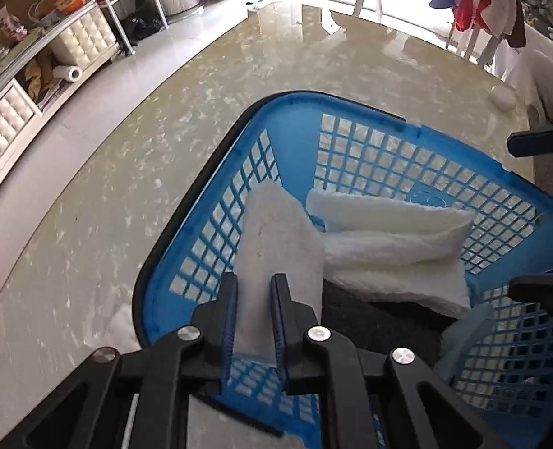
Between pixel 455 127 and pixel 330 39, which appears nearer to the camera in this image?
pixel 455 127

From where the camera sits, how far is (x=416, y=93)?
0.35 metres

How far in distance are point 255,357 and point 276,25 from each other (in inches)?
21.88

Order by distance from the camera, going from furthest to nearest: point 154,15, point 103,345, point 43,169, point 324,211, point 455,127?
1. point 154,15
2. point 43,169
3. point 455,127
4. point 103,345
5. point 324,211

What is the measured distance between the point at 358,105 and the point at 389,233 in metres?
0.08

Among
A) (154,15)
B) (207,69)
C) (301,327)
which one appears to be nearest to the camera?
(301,327)

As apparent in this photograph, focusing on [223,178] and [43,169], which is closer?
[223,178]

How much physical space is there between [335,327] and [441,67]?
484 millimetres

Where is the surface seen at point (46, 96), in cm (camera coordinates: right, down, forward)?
(-115.6, -64.2, 92.1)

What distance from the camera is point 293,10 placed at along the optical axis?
0.47 m

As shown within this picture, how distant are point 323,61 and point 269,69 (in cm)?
9.1

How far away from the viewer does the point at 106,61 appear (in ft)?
3.76

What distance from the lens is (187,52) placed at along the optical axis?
1.12m

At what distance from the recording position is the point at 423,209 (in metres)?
0.15

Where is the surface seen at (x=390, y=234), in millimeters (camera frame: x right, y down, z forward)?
(72, 7, 164)

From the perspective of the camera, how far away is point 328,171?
0.20m

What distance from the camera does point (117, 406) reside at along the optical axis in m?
0.05

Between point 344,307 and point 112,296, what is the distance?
0.23 m

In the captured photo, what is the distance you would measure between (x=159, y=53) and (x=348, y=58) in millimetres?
1200

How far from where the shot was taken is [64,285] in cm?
25.0

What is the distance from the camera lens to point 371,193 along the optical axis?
20.2 cm

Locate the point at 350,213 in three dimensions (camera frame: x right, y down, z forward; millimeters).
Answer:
(50, -7, 183)

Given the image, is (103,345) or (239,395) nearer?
(239,395)
